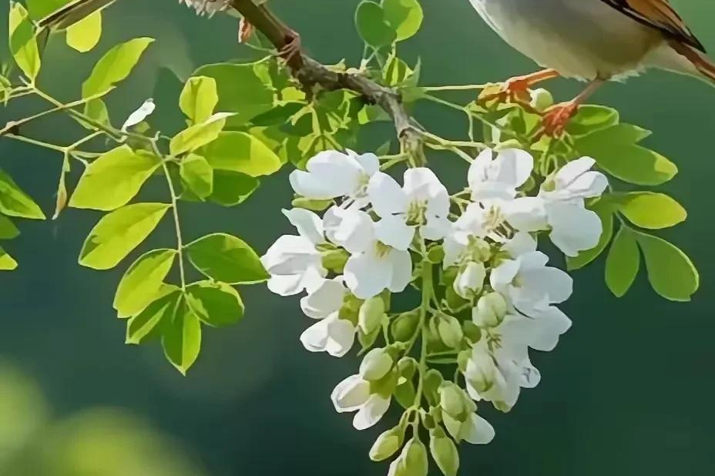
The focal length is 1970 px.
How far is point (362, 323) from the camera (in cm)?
52.2
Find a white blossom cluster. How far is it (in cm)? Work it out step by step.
Location: (446, 282)
Opposite edges: (360, 427), (507, 149)
Size in pixels = √((507 - 360)² + (427 - 149)²) = 314 px
True size ≈ 8.5 cm
Distance = focal length × true size / size in pixels = 1970 × 8.5 / 314 = 53.3 cm
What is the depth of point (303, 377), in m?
0.823
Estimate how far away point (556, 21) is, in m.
0.647
